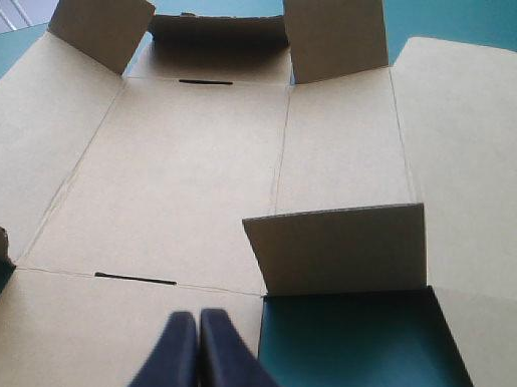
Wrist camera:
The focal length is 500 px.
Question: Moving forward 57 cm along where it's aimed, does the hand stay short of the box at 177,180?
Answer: no

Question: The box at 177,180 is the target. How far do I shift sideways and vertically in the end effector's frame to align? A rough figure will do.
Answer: left: 1 cm / down: 5 cm

